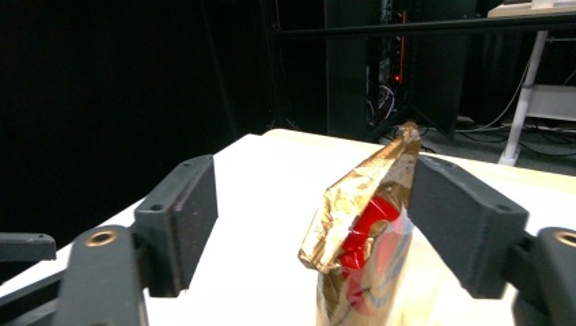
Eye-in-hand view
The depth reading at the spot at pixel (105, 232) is 0.07 m.
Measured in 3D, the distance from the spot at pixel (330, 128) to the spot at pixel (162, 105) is 0.82 m.
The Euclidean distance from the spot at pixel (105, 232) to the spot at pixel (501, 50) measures 2.05 m.
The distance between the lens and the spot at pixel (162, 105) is 1.14 m.
